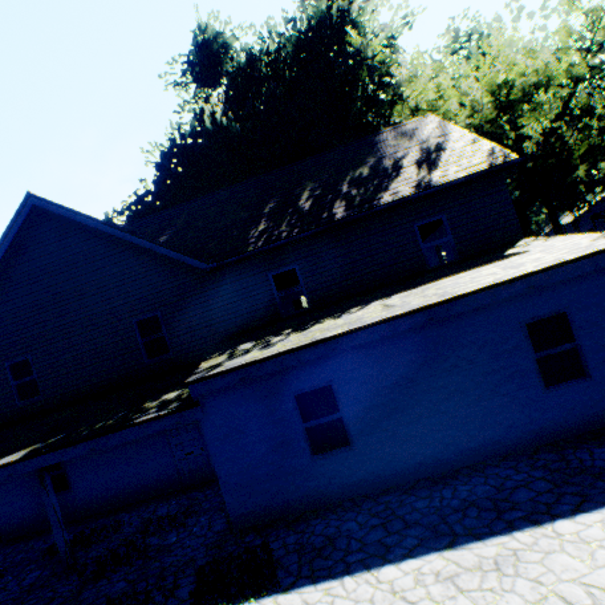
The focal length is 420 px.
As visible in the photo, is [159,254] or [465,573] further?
[159,254]

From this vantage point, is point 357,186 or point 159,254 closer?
point 159,254

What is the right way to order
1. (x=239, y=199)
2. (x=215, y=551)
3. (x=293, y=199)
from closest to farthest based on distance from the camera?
(x=215, y=551) < (x=293, y=199) < (x=239, y=199)

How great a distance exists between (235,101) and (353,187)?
69.0 feet

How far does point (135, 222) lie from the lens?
19.9 metres

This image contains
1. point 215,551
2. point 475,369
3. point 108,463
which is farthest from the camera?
point 108,463

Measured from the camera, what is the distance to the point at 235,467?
355 inches

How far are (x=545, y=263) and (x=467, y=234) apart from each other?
5151 mm

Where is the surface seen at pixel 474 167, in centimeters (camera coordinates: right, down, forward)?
(544, -425, 1438)

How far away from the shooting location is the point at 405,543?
6498mm

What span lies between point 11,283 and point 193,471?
369 inches

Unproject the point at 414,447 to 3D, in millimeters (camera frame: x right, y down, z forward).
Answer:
(2346, 3090, 8906)

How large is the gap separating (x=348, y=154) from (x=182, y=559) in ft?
53.3

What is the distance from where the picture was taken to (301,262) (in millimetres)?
14391

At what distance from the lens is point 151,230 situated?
18.4 m

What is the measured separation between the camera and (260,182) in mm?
19258

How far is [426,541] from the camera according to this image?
251 inches

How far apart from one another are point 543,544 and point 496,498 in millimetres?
1587

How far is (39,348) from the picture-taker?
47.6 ft

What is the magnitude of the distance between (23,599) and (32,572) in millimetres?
1715

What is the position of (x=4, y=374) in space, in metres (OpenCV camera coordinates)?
(-10.74, 2.60, 14.49)

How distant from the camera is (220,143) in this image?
2284 cm
